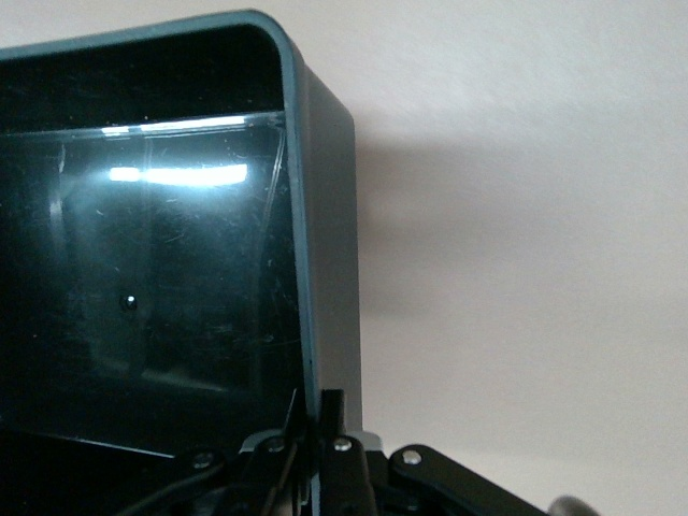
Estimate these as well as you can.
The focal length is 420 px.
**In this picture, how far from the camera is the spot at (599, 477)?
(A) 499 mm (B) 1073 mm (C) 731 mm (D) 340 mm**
(D)

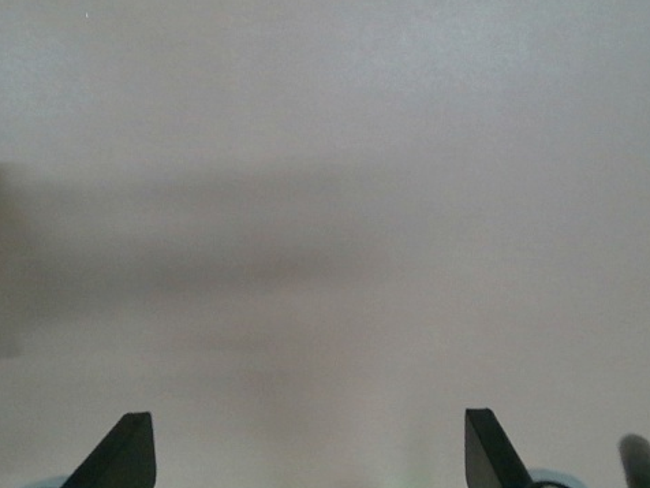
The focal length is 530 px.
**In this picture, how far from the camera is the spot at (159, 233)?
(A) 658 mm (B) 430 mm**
(A)

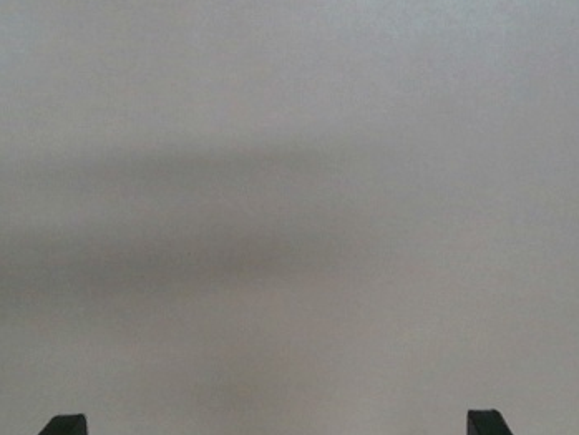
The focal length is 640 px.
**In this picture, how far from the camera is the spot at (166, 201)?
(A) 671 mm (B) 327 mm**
(A)

